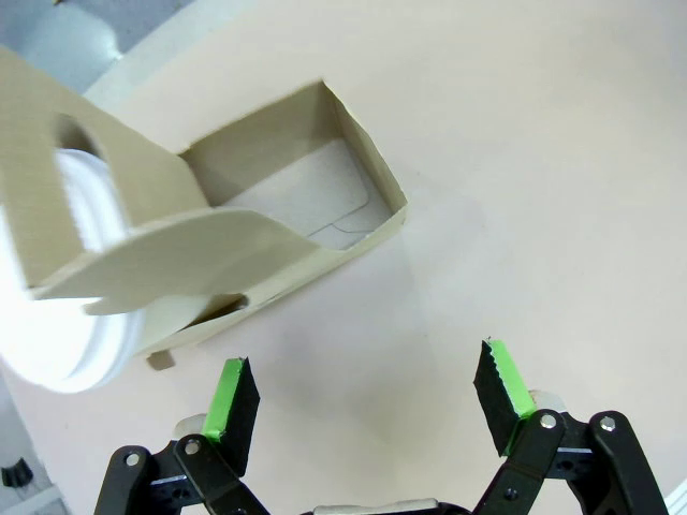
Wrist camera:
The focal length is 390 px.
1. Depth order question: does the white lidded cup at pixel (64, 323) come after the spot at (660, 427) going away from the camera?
No.
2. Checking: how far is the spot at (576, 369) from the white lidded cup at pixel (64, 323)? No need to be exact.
About 0.31 metres.
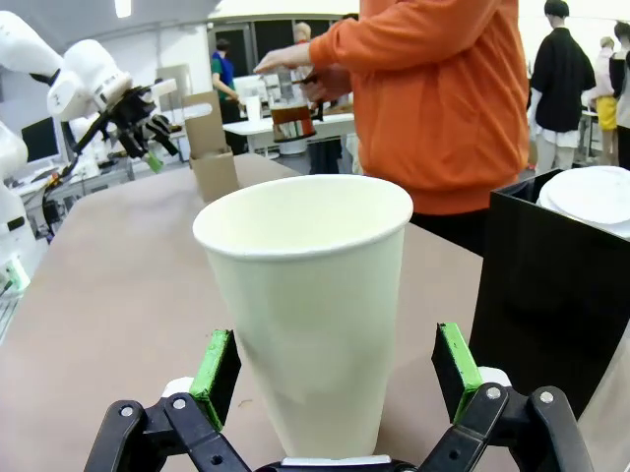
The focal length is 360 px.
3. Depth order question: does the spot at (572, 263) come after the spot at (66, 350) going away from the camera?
No.
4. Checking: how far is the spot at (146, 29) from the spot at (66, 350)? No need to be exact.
About 6.69 metres.
